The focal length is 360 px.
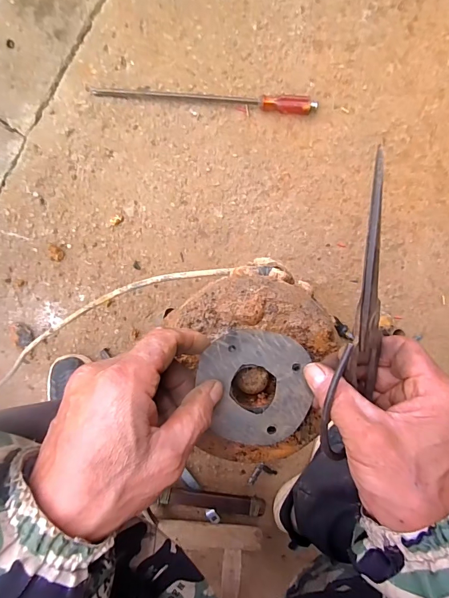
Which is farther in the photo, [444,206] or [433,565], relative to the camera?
[444,206]

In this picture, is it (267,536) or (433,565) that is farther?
(267,536)

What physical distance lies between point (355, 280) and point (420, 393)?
1.633ft

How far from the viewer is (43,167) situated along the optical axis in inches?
26.58

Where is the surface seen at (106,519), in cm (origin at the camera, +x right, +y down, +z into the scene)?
(-6.2, 11.6, 18.1)

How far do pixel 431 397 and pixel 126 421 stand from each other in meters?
0.175

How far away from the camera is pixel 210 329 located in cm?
28.4

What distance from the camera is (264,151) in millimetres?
670

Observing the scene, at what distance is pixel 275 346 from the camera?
0.829ft

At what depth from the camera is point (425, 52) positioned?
66.6cm

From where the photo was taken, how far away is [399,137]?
2.200ft

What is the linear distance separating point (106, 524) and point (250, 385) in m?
0.136

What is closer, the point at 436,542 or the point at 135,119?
the point at 436,542

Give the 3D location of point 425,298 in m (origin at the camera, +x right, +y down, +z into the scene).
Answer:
(0.388, 0.003, 0.694)

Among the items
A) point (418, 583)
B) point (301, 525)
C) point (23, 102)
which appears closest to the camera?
point (418, 583)

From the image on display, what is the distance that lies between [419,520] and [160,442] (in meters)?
0.150

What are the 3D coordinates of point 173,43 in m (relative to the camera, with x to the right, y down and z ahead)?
(-0.083, -0.420, 0.658)

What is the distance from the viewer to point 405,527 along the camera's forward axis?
0.186 meters

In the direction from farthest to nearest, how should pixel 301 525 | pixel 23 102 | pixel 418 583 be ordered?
pixel 23 102 → pixel 301 525 → pixel 418 583

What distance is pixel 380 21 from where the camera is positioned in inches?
26.08

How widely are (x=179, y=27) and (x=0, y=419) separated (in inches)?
26.06

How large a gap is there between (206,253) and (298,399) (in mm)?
457

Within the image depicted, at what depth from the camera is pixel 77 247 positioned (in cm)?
68.1
